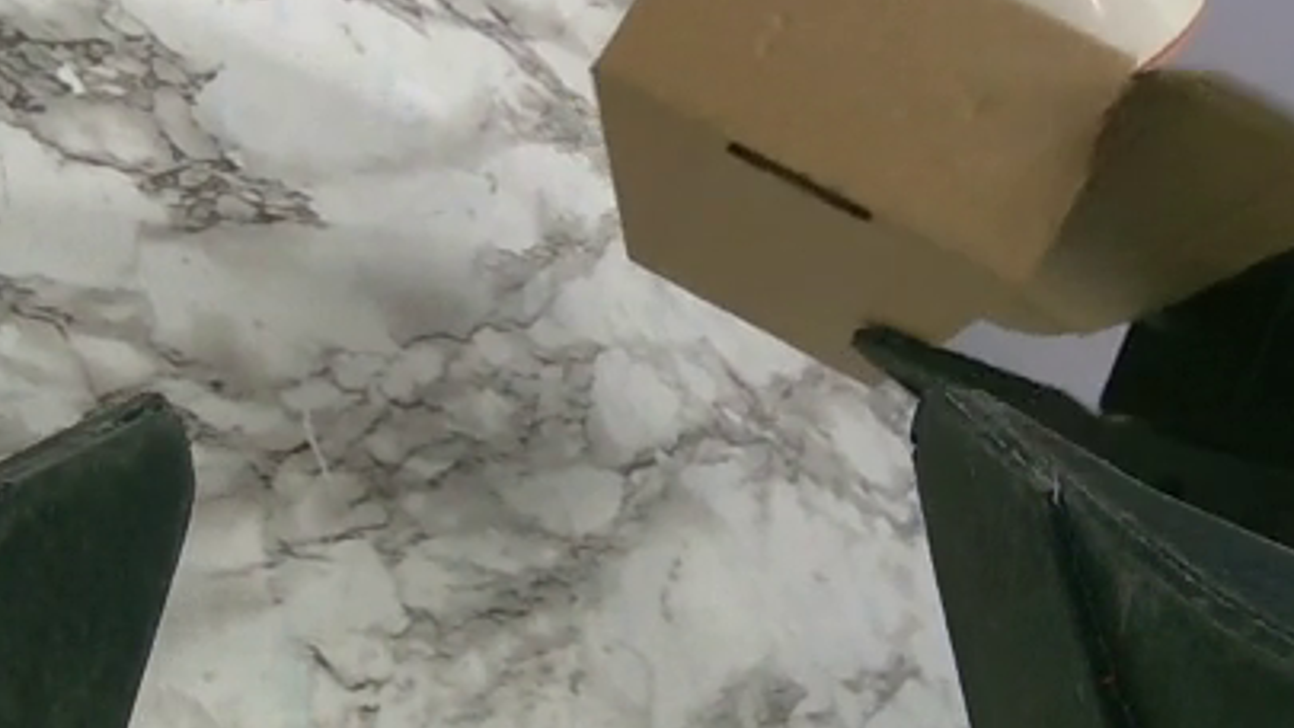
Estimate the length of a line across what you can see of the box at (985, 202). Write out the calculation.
Real size ~ 12.7 cm
Edge pixels: (610, 39), (1193, 293)
Apparent size = sqrt((1193 - 610)**2 + (293 - 39)**2) = 636 px
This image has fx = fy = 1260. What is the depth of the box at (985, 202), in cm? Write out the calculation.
Distance from the camera = focal length * real size / apparent size = 1260 * 12.7 / 636 = 25.2 cm
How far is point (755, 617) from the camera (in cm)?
53.6
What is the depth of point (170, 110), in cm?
35.9
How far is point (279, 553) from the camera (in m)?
0.332
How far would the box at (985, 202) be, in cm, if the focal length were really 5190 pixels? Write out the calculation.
Distance from the camera = focal length * real size / apparent size = 5190 * 12.7 / 636 = 103.6 cm
